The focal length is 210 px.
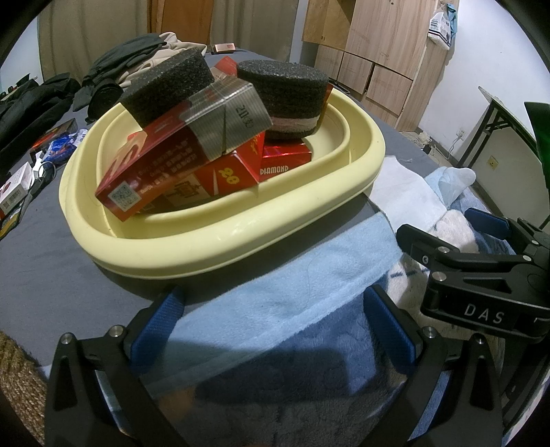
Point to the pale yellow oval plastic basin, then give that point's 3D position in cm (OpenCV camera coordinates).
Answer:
(220,237), at (-1.9, 0.4, 7.7)

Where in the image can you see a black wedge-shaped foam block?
[165,86]

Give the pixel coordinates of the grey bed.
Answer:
(38, 241)

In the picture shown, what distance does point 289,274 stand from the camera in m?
0.11

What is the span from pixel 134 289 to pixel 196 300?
4.1 cm

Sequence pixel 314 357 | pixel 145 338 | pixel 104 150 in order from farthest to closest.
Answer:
pixel 104 150 → pixel 314 357 → pixel 145 338

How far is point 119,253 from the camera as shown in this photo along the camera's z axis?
0.239 ft

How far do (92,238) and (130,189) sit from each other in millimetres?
32

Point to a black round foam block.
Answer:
[285,93]

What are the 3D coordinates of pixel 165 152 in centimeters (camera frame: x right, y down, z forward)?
(-4.4, -3.0, 7.6)

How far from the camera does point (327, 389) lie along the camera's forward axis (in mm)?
77

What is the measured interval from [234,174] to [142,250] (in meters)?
0.05

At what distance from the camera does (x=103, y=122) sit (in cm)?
15.0

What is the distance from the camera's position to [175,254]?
0.242ft

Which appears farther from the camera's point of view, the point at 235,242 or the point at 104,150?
the point at 104,150

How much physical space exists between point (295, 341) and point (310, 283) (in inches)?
1.24

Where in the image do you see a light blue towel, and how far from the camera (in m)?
(292, 292), 0.105 m

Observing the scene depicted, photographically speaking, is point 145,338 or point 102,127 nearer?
point 145,338

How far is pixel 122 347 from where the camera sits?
2.06 inches

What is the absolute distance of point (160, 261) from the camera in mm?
73

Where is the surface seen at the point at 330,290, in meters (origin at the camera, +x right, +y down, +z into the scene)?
(0.031, 0.034, 0.105)

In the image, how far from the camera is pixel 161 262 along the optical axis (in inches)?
2.87
